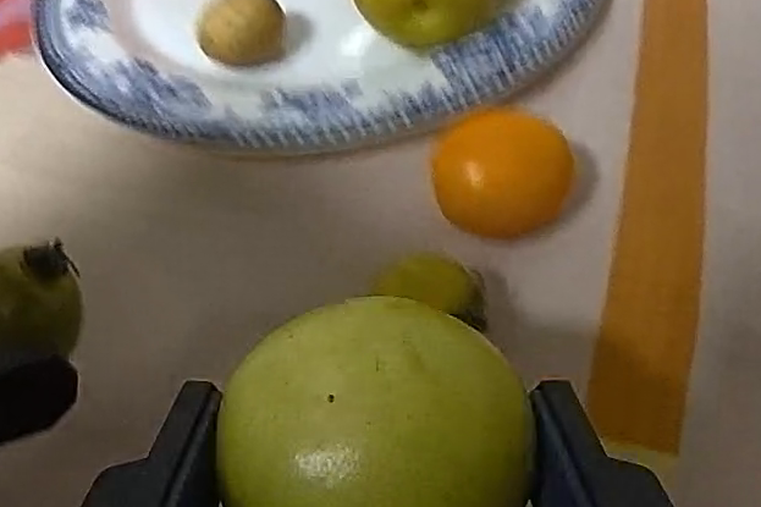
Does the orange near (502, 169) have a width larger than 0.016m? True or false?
true

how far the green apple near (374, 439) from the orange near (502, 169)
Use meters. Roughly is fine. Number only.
0.10

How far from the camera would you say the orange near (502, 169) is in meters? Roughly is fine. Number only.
0.18

